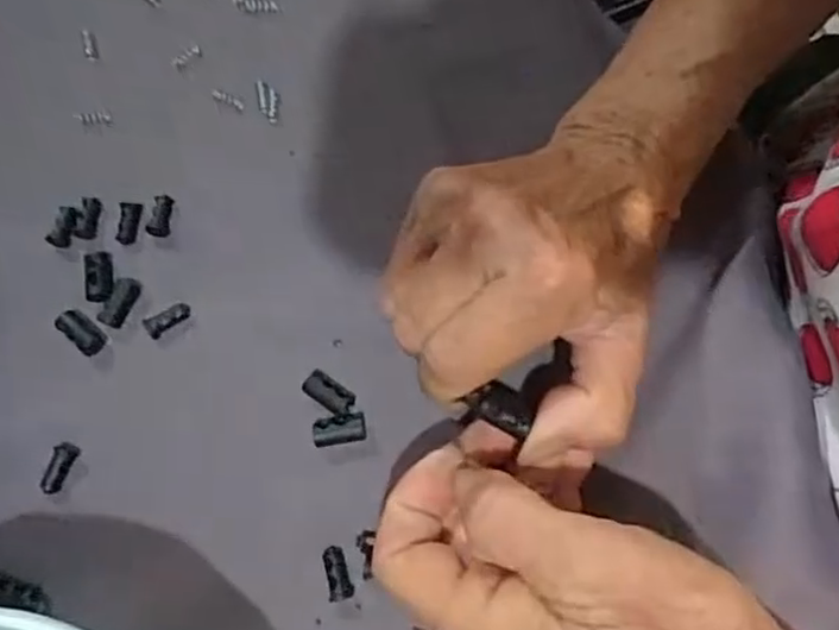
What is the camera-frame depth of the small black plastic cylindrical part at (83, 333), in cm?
30.5
